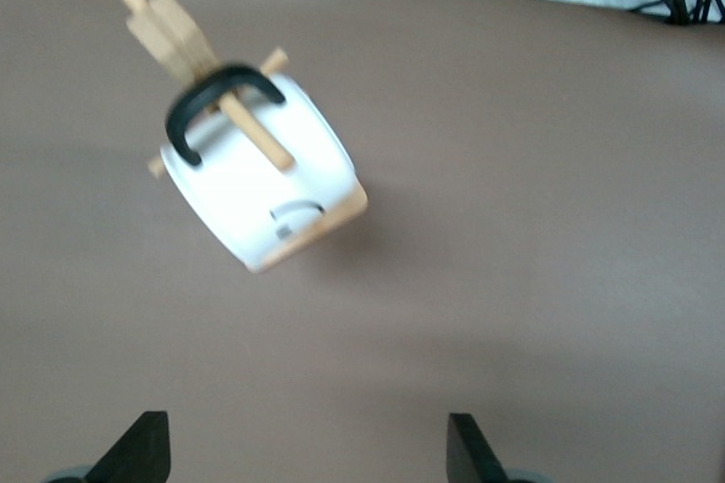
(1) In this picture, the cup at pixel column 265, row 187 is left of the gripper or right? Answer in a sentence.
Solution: The cup at pixel column 265, row 187 is positioned to the gripper's left.
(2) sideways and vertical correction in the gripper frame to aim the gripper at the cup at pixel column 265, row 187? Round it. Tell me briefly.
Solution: You'd move 0.03 metres to the left and 0.09 metres up.
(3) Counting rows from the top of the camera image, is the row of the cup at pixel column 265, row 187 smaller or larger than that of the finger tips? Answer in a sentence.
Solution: The row number is smaller for the cup at pixel column 265, row 187.
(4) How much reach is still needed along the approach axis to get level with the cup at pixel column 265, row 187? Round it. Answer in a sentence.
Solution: Along where the gripper points, the separation between its tips and the cup at pixel column 265, row 187 is 0.11 metres.
